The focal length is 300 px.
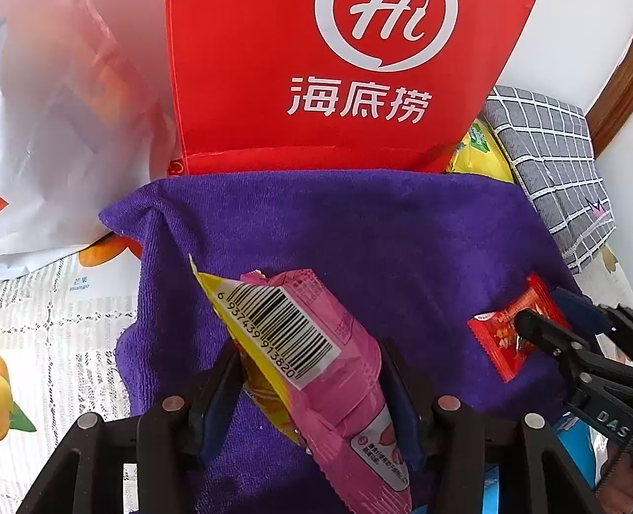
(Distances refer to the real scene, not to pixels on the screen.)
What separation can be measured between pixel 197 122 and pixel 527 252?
0.290m

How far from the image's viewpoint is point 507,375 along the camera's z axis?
0.173 metres

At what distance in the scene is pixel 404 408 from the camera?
73mm

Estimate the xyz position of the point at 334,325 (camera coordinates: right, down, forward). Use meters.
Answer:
(0.006, 0.021, 0.090)

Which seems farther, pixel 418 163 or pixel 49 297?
pixel 418 163

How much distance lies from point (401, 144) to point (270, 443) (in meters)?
0.214

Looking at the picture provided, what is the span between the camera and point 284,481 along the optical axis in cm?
12.2

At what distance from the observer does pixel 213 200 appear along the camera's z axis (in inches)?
7.29

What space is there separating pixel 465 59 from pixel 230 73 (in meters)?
0.149

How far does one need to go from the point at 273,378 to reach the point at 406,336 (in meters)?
0.126

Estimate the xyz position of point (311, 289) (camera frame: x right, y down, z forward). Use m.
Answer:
(-0.002, 0.010, 0.096)

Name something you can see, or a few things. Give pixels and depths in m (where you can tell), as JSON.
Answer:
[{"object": "red packet", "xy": [509, 325]}, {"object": "red Haidilao bag", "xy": [341, 48], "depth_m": 0.136}, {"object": "purple towel", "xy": [365, 231], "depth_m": 0.222}, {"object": "fruit-print tablecloth", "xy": [20, 344]}]

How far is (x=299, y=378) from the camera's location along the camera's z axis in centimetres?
8.0

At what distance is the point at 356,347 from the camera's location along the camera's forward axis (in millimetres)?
88

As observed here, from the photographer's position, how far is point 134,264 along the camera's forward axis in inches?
6.97

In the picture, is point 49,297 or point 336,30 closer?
point 336,30

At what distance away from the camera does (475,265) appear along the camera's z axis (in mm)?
227

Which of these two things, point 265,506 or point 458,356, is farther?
point 458,356
